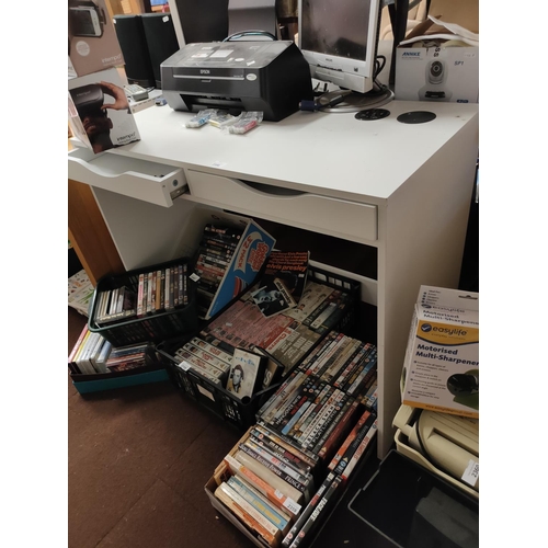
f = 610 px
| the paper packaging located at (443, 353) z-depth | 140.0 centimeters |
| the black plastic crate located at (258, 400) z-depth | 181.6 centimeters |
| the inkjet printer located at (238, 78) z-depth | 168.8 centimeters |
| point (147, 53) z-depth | 229.0 centimeters |
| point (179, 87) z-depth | 184.9 centimeters |
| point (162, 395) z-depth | 209.1 centimeters |
